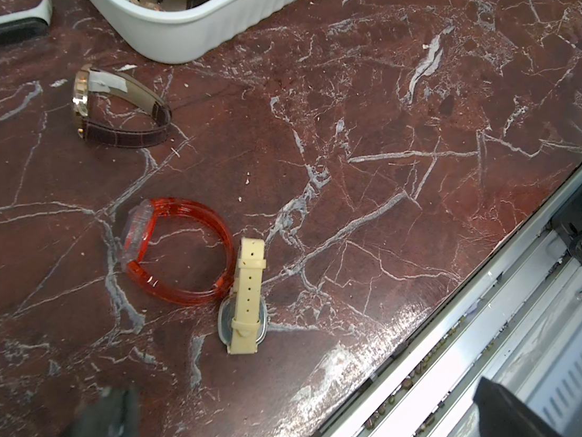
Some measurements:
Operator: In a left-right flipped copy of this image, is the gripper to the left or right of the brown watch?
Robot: left
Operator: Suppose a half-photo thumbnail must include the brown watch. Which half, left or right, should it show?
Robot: left
